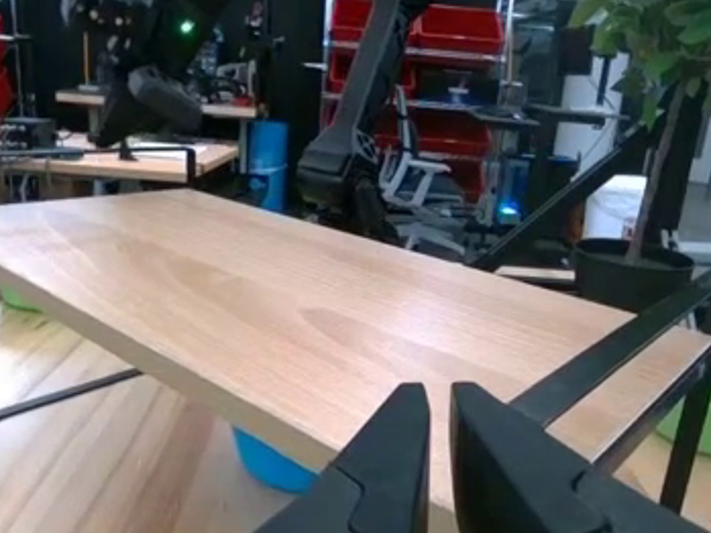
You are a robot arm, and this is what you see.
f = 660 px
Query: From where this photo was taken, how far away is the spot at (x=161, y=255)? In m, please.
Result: around 0.353 meters
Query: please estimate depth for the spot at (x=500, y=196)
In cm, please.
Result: around 359.4 centimeters
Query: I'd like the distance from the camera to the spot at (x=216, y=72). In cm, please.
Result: around 366.9 centimeters
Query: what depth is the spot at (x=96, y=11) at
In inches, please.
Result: around 20.9 inches
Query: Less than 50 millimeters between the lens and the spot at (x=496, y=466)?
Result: no
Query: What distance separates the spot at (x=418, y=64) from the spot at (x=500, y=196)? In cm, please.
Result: around 86.1 centimeters
